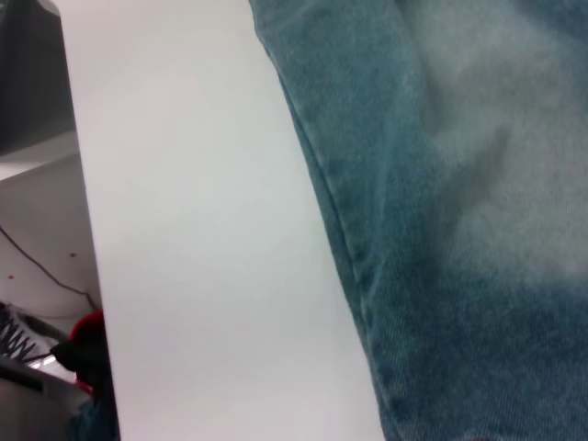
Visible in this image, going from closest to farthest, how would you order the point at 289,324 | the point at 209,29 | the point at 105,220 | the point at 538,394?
the point at 538,394
the point at 289,324
the point at 105,220
the point at 209,29

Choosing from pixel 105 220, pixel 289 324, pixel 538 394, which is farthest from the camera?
pixel 105 220

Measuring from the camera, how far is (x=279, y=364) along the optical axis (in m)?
0.234

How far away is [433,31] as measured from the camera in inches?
11.81

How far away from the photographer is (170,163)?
1.001 ft

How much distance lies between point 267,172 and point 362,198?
5.5 centimetres

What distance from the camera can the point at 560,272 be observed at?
220 millimetres

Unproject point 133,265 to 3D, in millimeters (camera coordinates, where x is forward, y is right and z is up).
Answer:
(278, -83, -22)

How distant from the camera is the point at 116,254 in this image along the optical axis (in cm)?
28.4

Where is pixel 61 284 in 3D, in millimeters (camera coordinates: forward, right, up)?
(739, -315, -83)

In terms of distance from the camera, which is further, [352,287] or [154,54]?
[154,54]

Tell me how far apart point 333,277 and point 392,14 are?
0.523 feet

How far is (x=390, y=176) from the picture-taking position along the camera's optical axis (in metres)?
0.254

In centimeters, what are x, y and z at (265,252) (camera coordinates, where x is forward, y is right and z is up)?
(26.2, -1.6, -1.4)

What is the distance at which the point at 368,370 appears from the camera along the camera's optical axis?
223 mm

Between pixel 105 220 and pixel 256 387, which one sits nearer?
pixel 256 387

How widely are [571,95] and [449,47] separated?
66mm

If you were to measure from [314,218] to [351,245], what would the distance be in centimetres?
2.7

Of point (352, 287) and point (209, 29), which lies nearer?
point (352, 287)

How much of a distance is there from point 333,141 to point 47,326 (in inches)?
28.96

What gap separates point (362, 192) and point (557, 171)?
84mm

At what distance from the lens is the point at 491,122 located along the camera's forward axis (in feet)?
0.852

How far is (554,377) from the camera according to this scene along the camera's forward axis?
0.665 ft
